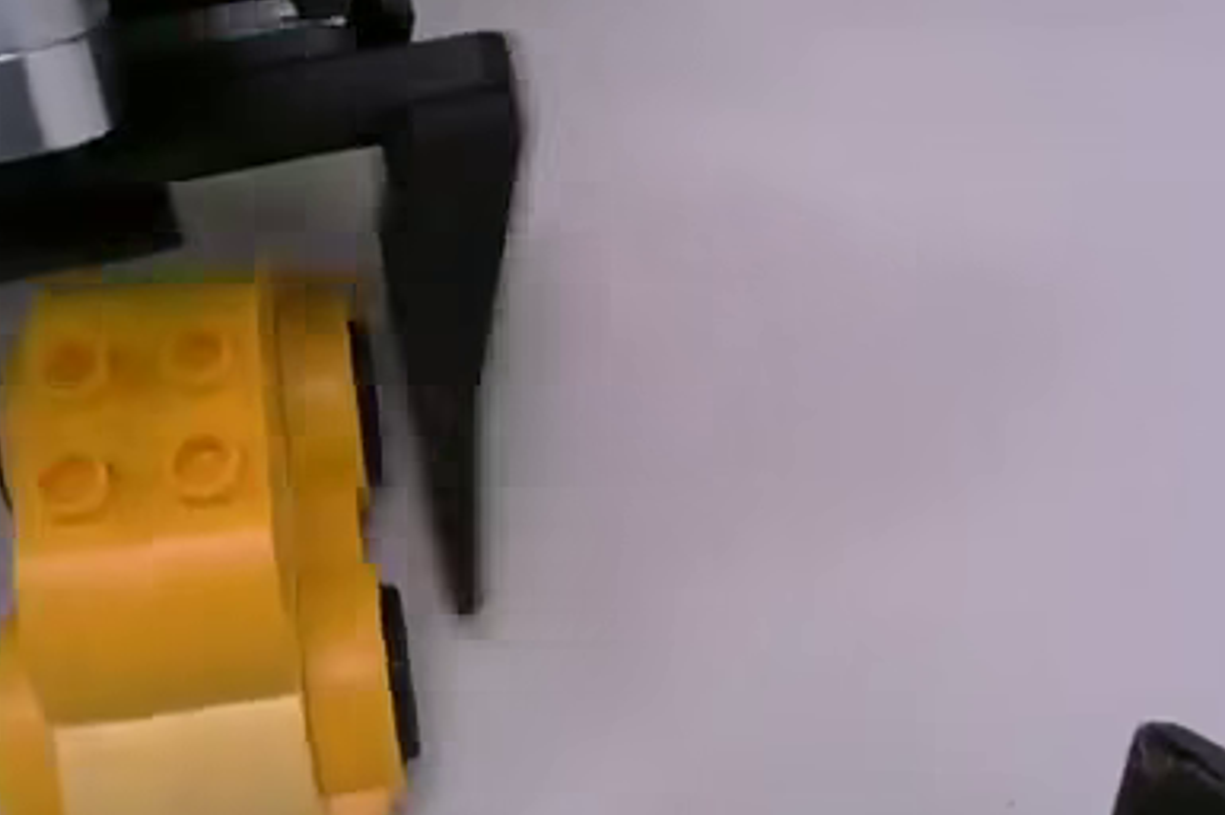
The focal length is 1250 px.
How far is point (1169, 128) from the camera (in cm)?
26.7
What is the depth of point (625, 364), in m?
0.233
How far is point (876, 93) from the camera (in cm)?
26.9
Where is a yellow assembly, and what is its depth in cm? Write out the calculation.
Position in the image: (195, 682)
Edge pixels: (17, 592), (365, 557)
Apparent size = √((365 - 17)² + (592 - 557)²) = 350 px
True size ≈ 4.7 cm
Distance from the camera = focal length × true size / apparent size = 1250 × 4.7 / 350 = 16.8 cm
